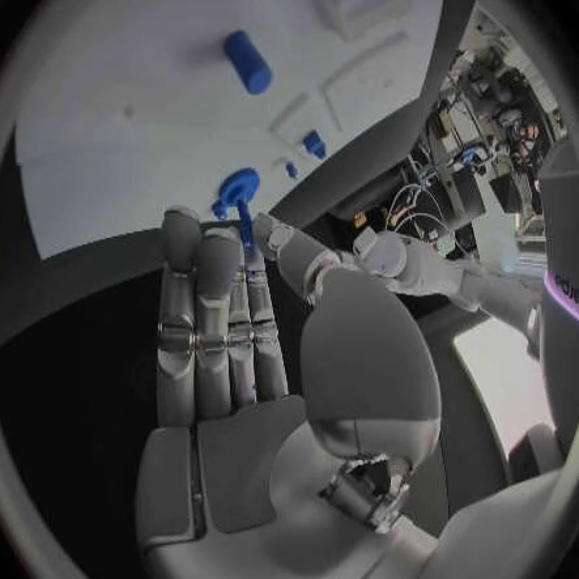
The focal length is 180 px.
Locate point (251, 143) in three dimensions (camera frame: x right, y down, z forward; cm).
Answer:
(-4.2, -13.4, 17.1)

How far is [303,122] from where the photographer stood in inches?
6.93

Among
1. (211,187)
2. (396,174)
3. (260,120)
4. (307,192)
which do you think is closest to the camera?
(260,120)

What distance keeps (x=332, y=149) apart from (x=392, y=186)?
1446 mm

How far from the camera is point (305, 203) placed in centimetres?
49.7

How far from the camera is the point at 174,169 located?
5.35 inches

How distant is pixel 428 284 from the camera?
32.7cm

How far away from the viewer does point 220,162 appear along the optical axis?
171mm

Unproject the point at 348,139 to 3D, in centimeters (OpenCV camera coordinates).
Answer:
(10.4, -21.3, 25.8)

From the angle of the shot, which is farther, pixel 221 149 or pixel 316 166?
pixel 316 166

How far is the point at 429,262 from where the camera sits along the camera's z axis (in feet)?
1.069

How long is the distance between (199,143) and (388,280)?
365 mm

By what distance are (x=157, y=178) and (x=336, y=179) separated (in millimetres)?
429

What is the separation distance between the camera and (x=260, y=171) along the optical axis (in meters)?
0.232

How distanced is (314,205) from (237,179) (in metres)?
0.414

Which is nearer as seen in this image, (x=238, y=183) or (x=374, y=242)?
(x=238, y=183)

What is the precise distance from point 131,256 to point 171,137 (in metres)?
0.198

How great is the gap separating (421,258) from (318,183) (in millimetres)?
282

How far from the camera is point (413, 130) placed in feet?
1.036

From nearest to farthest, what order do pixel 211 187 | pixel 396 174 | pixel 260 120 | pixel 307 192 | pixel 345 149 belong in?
pixel 260 120, pixel 211 187, pixel 345 149, pixel 307 192, pixel 396 174

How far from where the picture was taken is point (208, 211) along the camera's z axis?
0.241 metres

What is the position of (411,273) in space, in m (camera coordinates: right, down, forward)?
(0.266, -0.029, 0.330)

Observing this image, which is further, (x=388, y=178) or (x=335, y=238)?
(x=335, y=238)
